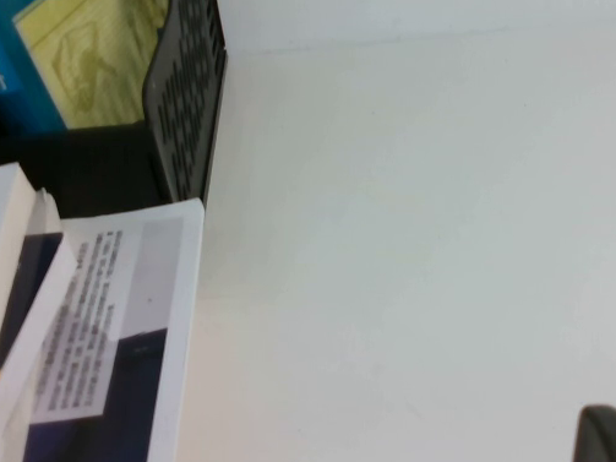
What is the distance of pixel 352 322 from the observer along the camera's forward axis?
35.1 cm

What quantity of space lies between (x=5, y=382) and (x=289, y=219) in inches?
7.88

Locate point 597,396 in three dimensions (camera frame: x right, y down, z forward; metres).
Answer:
(0.120, 0.069, 0.304)

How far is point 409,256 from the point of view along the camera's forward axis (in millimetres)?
384

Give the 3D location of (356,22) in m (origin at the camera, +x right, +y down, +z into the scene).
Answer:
(0.037, -0.158, 0.573)

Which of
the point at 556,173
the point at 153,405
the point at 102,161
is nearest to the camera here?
the point at 153,405

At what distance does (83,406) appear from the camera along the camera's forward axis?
0.887 ft

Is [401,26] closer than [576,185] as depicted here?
No

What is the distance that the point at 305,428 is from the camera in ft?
1.009

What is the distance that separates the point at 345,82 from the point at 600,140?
181 millimetres

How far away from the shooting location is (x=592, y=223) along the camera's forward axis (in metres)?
0.389

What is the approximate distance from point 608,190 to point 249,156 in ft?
0.704

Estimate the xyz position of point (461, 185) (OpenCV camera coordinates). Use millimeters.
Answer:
(88, -26, 427)

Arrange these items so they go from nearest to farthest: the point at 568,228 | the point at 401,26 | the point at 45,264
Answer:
1. the point at 45,264
2. the point at 568,228
3. the point at 401,26

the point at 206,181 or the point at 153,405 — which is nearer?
the point at 153,405

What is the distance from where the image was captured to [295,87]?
53.6 centimetres

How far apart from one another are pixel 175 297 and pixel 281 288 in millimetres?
78

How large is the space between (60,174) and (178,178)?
56mm

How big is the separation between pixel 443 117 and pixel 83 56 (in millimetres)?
223

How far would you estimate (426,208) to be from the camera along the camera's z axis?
413 mm

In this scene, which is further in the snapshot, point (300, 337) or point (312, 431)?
point (300, 337)

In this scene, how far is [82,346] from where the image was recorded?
29.4 cm

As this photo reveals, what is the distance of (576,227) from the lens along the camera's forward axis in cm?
38.8
